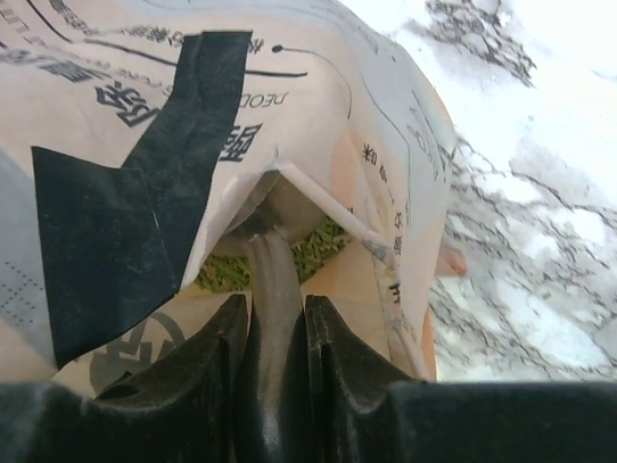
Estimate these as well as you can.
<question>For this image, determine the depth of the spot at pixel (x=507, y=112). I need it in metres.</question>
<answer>The z-distance from the camera to the spot at pixel (x=507, y=112) is 0.246m.</answer>
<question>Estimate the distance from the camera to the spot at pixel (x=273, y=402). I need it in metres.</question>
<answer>The scene depth at the spot at pixel (x=273, y=402) is 0.100m.</answer>
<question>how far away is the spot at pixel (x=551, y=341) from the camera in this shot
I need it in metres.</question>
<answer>The distance between the lens and the spot at pixel (x=551, y=341) is 0.260m.</answer>
